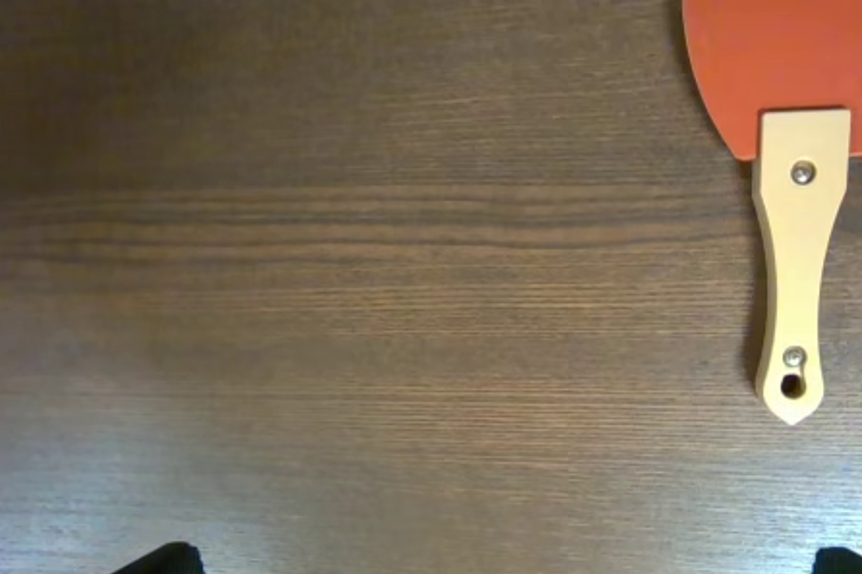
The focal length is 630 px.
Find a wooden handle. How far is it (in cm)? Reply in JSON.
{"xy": [804, 136], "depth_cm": 25.4}
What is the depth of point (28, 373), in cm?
34.5
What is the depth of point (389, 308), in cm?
30.8
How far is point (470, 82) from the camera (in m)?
0.29
